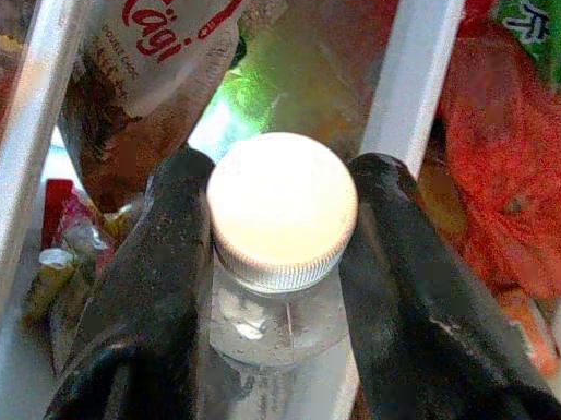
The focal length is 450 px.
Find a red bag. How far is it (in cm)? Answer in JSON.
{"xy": [518, 144], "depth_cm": 27.1}
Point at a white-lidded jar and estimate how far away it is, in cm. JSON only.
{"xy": [281, 191], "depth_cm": 8.0}
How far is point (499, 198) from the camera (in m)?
0.27
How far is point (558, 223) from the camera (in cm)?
27.0
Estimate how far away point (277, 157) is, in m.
0.08
